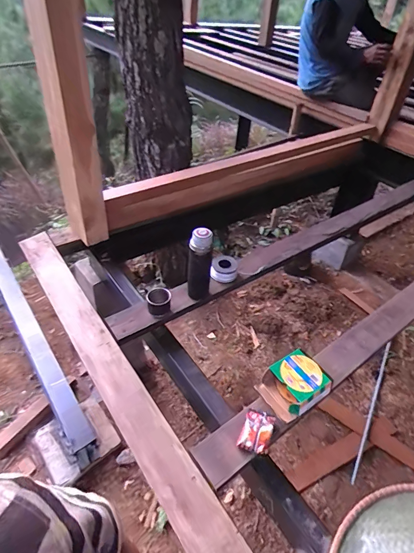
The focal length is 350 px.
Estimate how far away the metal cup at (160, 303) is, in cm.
98.5
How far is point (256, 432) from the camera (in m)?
0.744
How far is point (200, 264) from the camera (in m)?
0.977
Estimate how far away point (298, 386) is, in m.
0.815
